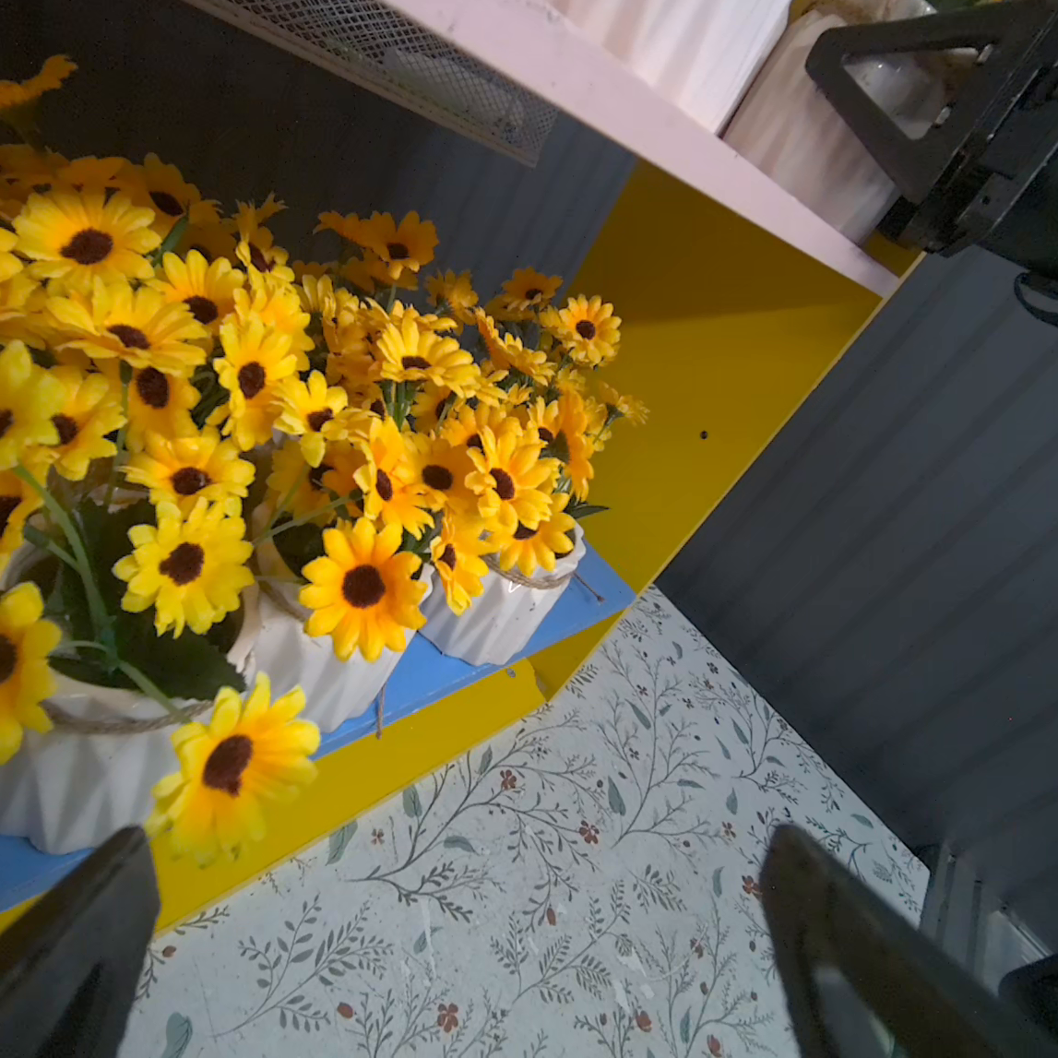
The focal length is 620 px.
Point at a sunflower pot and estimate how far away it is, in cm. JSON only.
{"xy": [483, 636], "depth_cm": 35.0}
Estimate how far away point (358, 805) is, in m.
0.418
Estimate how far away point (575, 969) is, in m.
0.412
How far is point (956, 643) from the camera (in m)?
0.672
